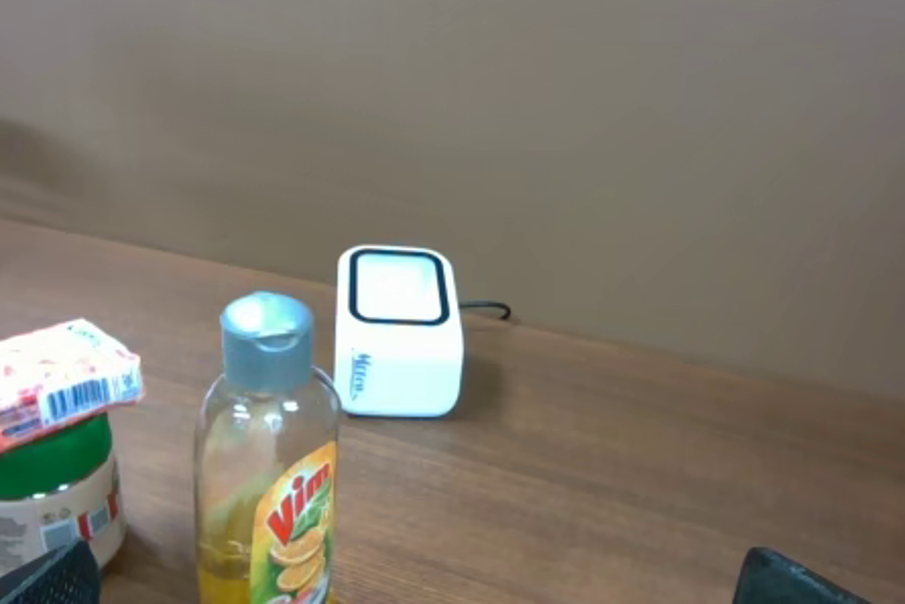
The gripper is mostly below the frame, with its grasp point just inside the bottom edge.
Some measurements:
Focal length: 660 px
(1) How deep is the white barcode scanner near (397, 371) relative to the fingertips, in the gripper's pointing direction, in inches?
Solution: About 13.1 in along the axis.
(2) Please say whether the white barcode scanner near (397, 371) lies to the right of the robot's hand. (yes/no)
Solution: No.
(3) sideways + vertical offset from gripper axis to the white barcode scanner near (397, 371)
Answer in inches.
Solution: The sideways and vertical offset from the gripper's axis to the white barcode scanner near (397, 371) is 0.6 in left and 5.5 in down.
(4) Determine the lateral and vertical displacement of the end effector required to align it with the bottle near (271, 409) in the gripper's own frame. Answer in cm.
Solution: Aligning the claw with the bottle near (271, 409) in the end effector's frame takes 5.1 cm left and 4.7 cm down.
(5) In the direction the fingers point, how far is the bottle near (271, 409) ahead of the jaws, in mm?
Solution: That'd be 126 mm.
